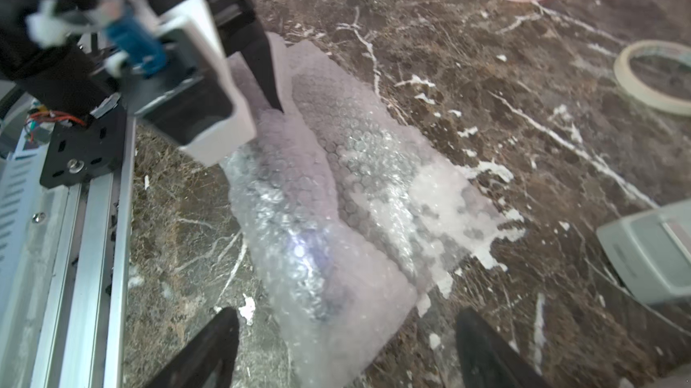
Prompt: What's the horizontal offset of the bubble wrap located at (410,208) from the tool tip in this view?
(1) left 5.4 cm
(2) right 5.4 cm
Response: (2) right 5.4 cm

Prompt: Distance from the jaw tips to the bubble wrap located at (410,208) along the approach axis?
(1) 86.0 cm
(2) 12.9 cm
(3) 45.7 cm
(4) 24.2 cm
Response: (2) 12.9 cm

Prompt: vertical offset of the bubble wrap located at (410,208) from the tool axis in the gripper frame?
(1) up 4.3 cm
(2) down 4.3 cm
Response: (2) down 4.3 cm

